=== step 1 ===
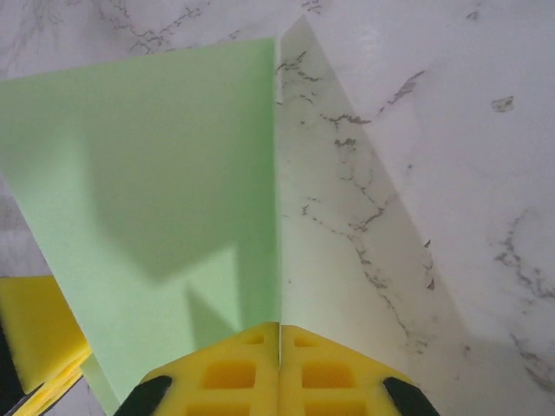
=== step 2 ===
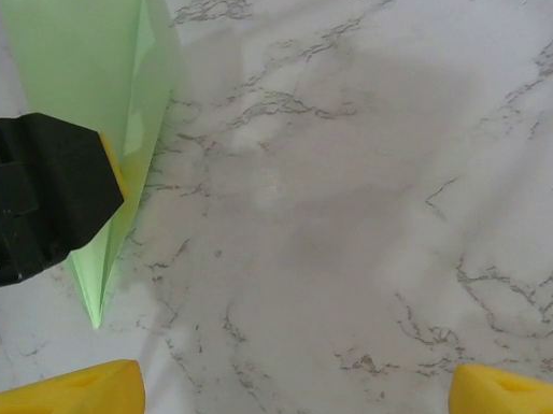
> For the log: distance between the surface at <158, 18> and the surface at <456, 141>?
approximately 200 mm
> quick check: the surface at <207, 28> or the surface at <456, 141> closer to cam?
the surface at <456, 141>
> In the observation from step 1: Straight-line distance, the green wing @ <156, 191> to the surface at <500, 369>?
approximately 102 mm
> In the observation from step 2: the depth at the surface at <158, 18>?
approximately 267 mm
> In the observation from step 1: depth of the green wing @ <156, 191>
approximately 107 mm
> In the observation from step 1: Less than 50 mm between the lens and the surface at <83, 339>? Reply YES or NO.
NO
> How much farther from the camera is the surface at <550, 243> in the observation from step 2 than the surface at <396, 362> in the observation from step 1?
42 mm
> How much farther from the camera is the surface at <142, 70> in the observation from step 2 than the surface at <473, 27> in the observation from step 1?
185 mm
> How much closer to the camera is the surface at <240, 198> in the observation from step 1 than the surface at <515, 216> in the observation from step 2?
31 mm
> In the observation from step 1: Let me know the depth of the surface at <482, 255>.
approximately 78 mm
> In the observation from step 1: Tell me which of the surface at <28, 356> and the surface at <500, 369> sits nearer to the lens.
the surface at <500, 369>
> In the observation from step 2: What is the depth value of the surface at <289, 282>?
approximately 178 mm
